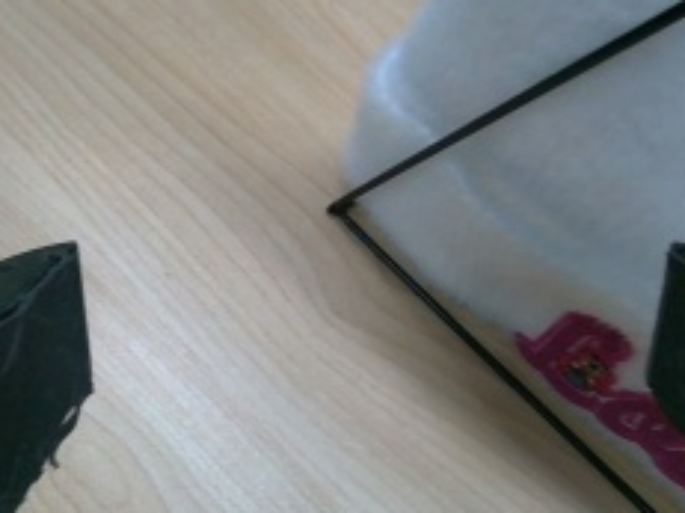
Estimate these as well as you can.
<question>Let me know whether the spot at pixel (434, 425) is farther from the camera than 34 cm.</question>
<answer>no</answer>
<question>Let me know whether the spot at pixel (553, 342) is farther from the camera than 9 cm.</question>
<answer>yes</answer>
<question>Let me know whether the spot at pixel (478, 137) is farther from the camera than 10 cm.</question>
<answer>yes</answer>
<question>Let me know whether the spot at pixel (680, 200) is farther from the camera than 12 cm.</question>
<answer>yes</answer>
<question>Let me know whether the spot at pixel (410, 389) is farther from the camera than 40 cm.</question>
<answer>no</answer>
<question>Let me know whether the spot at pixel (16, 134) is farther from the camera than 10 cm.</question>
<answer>yes</answer>
